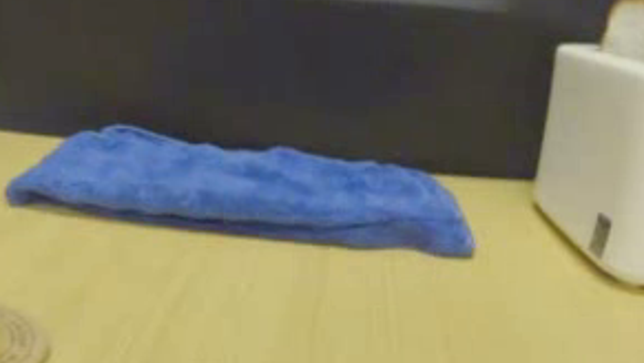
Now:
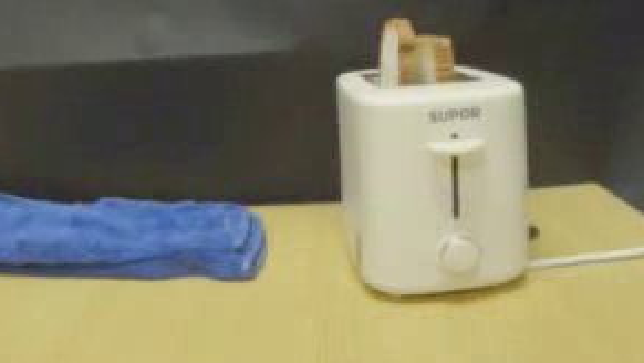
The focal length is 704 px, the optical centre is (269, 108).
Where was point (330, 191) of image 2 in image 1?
[522, 167]
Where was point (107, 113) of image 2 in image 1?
[277, 54]
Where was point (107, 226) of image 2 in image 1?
[288, 181]
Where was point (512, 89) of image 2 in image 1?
out of view
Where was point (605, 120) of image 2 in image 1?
out of view
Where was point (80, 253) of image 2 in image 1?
[273, 209]
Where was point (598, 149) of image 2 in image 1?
out of view
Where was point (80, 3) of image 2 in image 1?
out of view
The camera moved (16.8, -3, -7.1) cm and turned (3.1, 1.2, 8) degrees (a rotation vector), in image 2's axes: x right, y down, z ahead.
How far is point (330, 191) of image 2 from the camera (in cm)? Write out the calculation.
Same point in image 1: (522, 167)
Lens distortion: too large to triangulate
Depth ≈ 74.8 cm
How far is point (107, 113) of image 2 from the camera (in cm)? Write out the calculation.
Same point in image 1: (277, 54)
Lens distortion: too large to triangulate
Depth ≈ 77.0 cm
